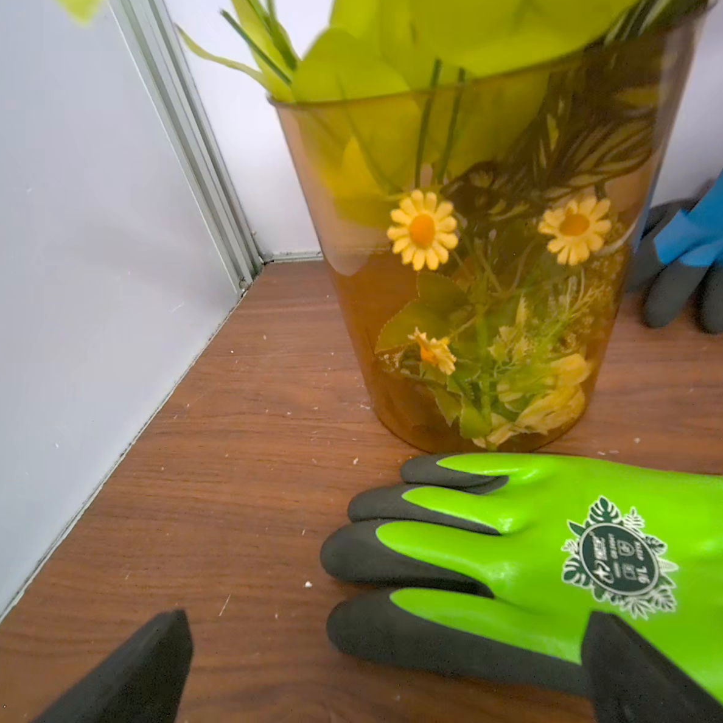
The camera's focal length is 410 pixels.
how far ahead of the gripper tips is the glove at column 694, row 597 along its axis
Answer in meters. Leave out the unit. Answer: 0.038
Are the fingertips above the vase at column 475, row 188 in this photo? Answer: no
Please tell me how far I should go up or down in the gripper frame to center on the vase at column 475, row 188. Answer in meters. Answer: 0.080 up
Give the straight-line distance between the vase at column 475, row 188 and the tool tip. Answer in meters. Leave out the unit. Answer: 0.121
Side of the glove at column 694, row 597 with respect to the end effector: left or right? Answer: right
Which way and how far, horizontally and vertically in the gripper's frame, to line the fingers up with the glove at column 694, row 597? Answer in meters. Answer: 0.117 to the right; 0.045 down
